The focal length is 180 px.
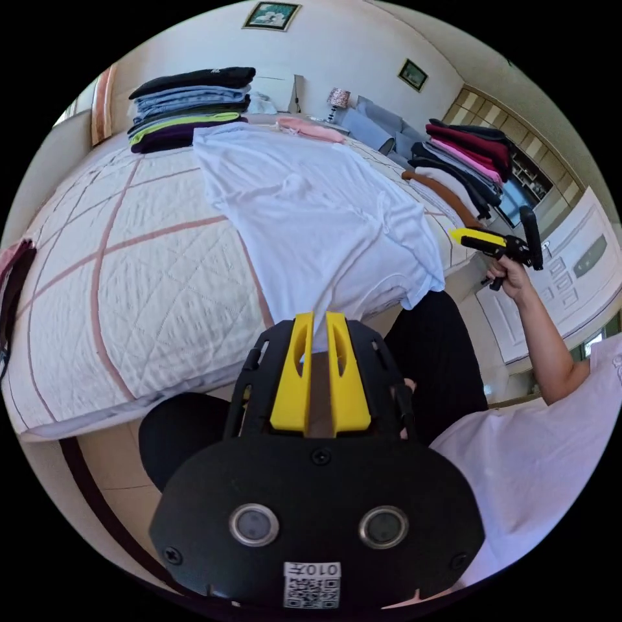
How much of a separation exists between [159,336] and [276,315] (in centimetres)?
12.6

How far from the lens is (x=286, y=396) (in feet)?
0.233

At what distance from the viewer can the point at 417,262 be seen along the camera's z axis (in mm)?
326

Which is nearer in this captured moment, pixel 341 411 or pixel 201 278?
pixel 341 411

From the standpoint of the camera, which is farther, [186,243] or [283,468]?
[186,243]

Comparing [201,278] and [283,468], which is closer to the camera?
[283,468]

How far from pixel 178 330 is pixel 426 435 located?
0.451m

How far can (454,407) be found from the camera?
0.901 ft

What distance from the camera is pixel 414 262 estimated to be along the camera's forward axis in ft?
1.056

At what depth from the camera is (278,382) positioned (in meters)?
0.077

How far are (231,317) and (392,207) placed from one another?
0.391m

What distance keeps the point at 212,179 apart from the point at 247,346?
0.275 meters

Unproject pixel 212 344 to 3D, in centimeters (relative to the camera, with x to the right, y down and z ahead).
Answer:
(-10.5, 2.8, 17.1)

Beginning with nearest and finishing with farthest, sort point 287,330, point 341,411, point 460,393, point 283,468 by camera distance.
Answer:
point 283,468 → point 341,411 → point 287,330 → point 460,393

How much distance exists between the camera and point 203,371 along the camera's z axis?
0.592ft

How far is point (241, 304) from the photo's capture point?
0.581ft

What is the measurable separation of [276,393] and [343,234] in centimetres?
23.1

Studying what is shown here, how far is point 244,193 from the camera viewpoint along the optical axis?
200 millimetres

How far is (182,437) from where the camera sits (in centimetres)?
15.3

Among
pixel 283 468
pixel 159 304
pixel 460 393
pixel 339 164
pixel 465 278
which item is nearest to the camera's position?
pixel 283 468

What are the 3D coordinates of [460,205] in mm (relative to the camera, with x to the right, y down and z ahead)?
(516, -393, 439)

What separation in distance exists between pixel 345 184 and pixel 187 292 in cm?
36.7

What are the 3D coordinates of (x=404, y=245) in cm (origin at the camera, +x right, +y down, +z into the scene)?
(16.6, -13.1, 29.2)
